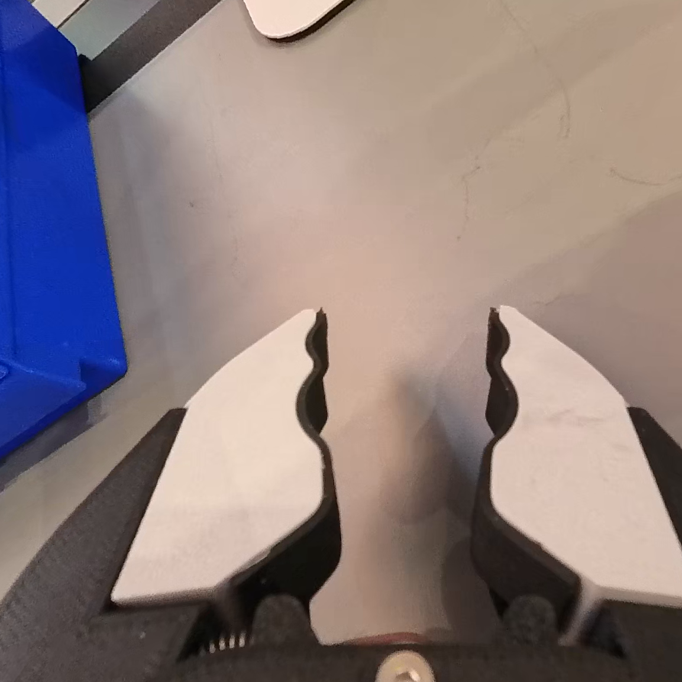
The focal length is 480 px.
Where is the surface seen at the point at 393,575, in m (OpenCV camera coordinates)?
(0.017, 0.071, 0.142)

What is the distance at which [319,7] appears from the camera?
23.7 cm

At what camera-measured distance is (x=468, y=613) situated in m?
0.13

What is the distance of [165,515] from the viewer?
0.244 feet

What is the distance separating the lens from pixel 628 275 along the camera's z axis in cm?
13.1

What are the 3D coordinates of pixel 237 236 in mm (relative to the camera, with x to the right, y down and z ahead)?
(-44, -47, 224)

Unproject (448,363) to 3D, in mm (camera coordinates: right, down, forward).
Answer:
(37, 7, 153)

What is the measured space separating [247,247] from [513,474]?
171mm

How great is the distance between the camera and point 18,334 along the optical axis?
0.623 feet

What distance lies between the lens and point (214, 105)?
263 millimetres

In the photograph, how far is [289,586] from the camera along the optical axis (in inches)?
2.79

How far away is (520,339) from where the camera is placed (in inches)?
4.16

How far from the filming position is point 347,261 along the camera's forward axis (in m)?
0.19
